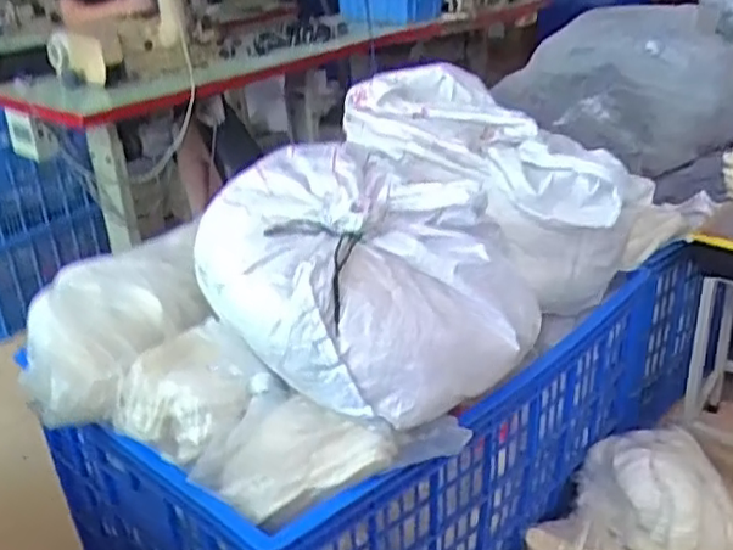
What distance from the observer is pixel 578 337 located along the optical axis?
136.2 cm

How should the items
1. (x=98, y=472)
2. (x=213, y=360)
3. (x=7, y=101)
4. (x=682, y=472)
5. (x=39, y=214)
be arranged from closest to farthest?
1. (x=213, y=360)
2. (x=98, y=472)
3. (x=682, y=472)
4. (x=7, y=101)
5. (x=39, y=214)

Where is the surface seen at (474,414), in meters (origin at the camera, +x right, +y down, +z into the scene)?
(0.162, 0.210, 1.176)

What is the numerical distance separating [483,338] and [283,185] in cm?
37.9

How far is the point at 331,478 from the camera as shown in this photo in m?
1.04

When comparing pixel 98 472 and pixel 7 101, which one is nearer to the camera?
pixel 98 472

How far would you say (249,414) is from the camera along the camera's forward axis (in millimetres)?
1066

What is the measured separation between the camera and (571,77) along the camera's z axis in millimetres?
1728

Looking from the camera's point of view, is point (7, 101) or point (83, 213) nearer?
point (7, 101)

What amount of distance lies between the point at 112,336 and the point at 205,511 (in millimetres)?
319

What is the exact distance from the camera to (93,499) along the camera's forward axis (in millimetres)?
1374

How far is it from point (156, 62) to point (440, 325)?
1.35 metres

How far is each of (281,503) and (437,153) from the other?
62.3 cm

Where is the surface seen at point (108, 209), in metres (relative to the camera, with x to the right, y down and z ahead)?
(-0.695, -0.176, 2.107)

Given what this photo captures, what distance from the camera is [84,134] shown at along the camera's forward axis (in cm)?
193.2

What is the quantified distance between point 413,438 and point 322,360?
18.2cm

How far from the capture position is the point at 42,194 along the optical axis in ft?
7.45

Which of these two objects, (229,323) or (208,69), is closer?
(229,323)

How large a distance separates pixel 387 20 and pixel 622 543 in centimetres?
152.0

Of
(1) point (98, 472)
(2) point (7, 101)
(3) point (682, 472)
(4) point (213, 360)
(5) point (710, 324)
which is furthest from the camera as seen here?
(2) point (7, 101)

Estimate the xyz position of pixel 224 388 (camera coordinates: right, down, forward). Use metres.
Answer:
(-0.198, 0.159, 1.093)

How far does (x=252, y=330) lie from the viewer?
107.5 centimetres

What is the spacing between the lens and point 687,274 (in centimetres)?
166.4
